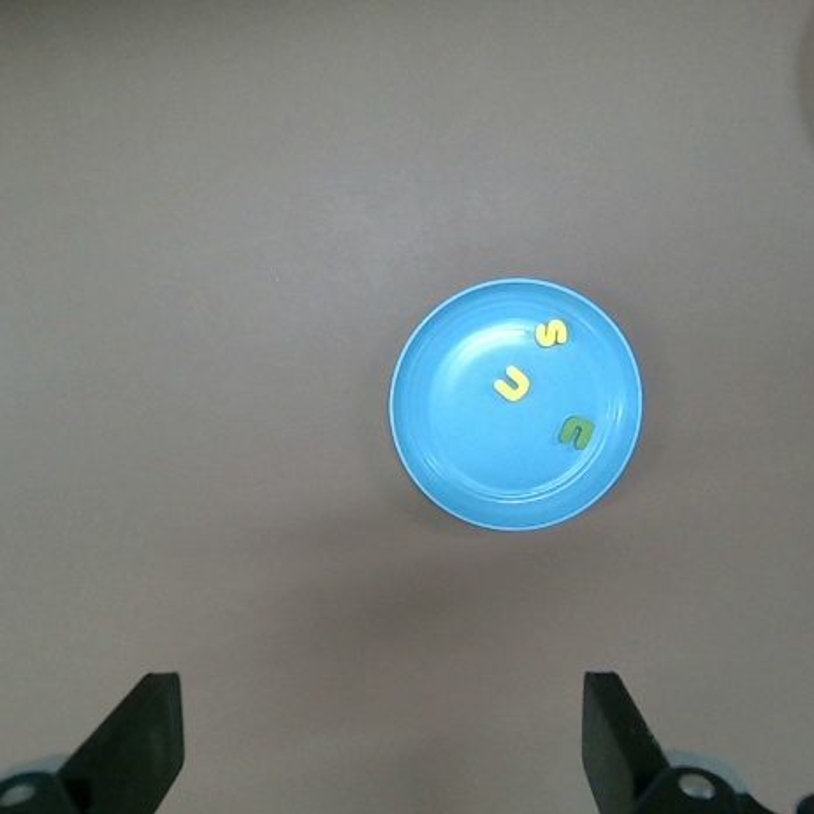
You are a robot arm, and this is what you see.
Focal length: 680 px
Find the offset of the blue plate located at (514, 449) from the fingertip point, expressed in the gripper frame.
[1] 80 mm right, 12 mm up, 389 mm forward
[2] 80 mm left, 12 mm up, 389 mm forward

1

